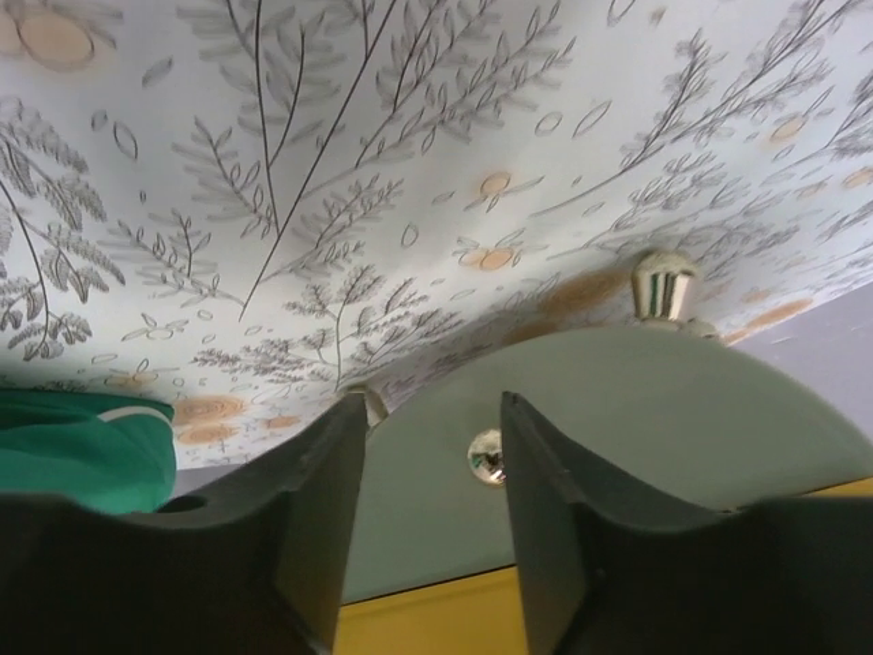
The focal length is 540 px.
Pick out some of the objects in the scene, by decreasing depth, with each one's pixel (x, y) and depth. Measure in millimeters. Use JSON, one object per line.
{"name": "green fabric bag", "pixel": [107, 453], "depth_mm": 183}
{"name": "yellow object", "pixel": [482, 614], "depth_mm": 167}

